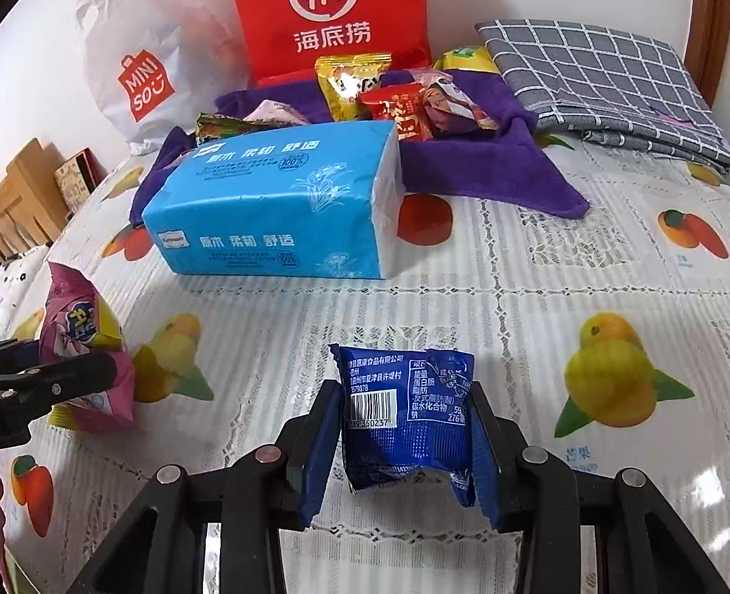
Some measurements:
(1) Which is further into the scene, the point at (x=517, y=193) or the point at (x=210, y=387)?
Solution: the point at (x=517, y=193)
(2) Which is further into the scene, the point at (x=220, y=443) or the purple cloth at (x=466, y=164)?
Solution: the purple cloth at (x=466, y=164)
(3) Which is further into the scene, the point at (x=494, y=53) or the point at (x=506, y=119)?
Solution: the point at (x=494, y=53)
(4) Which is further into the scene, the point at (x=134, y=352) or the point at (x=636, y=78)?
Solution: the point at (x=636, y=78)
